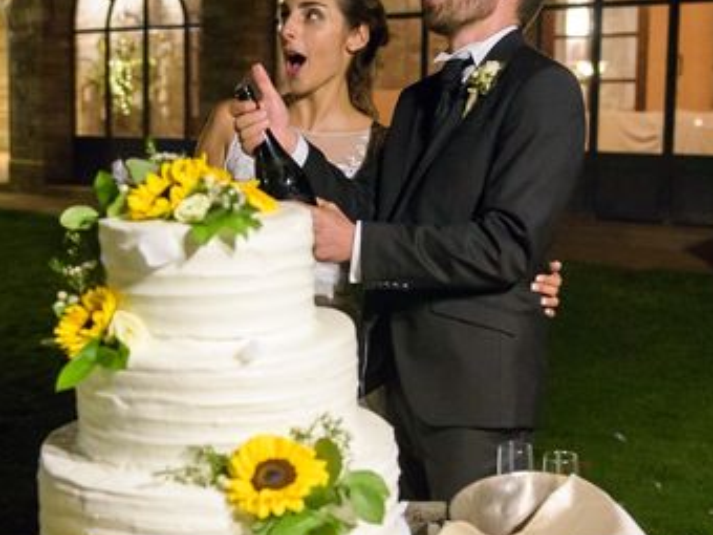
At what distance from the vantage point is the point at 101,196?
7.38 ft

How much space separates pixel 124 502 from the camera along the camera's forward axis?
199cm

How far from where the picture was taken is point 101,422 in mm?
2105

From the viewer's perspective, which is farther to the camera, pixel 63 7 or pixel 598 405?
pixel 63 7

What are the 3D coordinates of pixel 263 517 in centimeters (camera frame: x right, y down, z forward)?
(-14, 39, 195)

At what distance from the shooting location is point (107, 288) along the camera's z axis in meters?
2.14

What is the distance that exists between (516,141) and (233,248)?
39.2 inches

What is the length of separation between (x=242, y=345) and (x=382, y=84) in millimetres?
17004

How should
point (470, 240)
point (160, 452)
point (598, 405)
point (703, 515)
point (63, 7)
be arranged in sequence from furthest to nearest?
point (63, 7), point (598, 405), point (703, 515), point (470, 240), point (160, 452)

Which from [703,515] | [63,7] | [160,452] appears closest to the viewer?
[160,452]

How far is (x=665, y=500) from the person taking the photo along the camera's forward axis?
616cm

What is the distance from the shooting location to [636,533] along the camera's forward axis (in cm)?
210

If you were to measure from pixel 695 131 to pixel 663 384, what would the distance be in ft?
27.1

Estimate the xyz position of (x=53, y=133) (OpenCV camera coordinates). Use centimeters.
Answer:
(-522, -231, 2182)

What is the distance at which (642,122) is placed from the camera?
16330 millimetres

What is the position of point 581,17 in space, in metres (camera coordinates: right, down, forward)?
(2.92, -3.23, 16.56)

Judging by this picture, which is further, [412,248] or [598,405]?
[598,405]

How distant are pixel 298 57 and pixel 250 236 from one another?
205 cm

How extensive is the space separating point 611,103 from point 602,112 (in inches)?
6.1

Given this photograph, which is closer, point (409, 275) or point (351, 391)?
point (351, 391)

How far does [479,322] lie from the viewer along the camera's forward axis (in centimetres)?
300

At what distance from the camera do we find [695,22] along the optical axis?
15.7 metres

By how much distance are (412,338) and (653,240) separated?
12224 mm
